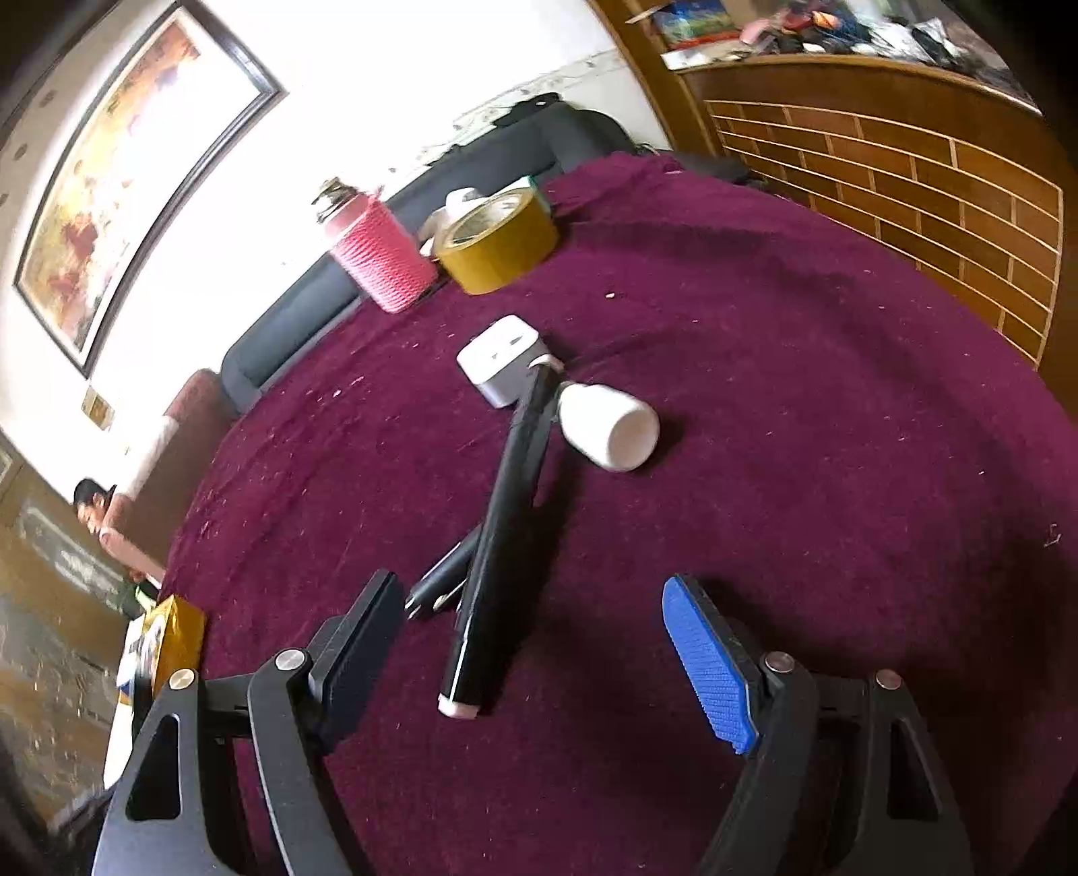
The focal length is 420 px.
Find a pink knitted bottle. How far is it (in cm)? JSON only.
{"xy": [377, 253], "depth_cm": 38.6}
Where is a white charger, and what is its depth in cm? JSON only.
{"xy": [502, 357], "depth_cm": 21.1}
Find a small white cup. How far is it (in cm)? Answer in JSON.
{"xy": [610, 424], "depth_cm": 14.4}
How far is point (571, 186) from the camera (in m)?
0.415
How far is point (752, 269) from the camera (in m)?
0.183
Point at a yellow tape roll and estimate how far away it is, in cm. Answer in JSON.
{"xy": [498, 246], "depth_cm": 30.7}
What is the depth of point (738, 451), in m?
0.137
